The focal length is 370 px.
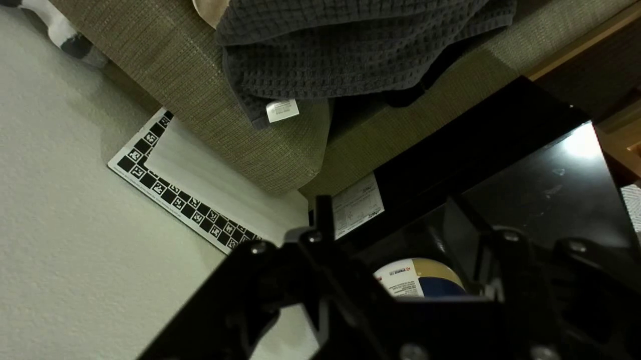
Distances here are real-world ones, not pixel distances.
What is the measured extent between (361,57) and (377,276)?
0.387 metres

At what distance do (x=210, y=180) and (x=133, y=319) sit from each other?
8.85 inches

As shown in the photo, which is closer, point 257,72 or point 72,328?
point 72,328

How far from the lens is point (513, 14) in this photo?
599mm

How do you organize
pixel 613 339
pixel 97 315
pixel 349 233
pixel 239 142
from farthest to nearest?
pixel 349 233
pixel 239 142
pixel 97 315
pixel 613 339

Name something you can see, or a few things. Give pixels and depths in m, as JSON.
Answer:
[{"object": "checkered board", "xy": [159, 189], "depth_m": 0.586}, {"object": "plain white panel", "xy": [210, 185], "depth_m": 0.580}, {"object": "dark grey towel", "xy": [350, 65], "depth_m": 0.471}]

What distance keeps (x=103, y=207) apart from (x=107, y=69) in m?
0.271

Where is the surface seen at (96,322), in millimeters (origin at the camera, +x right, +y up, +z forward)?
(-257, -161, 418)

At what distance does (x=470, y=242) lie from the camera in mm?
138

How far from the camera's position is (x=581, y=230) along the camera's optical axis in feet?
2.189

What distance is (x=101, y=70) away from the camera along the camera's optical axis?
636mm

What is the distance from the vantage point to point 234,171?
0.650 meters

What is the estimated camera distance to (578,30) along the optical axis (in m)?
0.632

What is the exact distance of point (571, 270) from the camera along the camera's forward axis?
113 mm

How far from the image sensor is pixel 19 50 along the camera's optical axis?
21.28 inches

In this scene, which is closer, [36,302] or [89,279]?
[36,302]

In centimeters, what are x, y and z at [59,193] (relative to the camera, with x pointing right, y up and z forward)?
(-33.5, -1.6, 46.7)

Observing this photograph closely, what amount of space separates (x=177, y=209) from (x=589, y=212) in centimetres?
70.5
